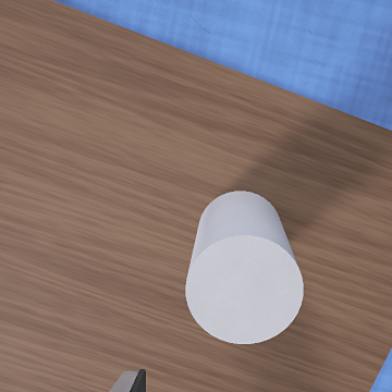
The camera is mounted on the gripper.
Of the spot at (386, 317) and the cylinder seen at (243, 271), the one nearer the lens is the cylinder seen at (243, 271).
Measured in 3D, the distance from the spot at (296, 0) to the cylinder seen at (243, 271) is 0.123m.
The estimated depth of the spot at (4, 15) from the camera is 0.205m.
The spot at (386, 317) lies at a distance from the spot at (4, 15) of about 0.232m.
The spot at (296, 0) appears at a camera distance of 0.196m.
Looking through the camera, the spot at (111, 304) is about 0.235m away.
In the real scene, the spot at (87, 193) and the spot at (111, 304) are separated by 0.059m, point to point.
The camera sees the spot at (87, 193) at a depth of 0.222m.
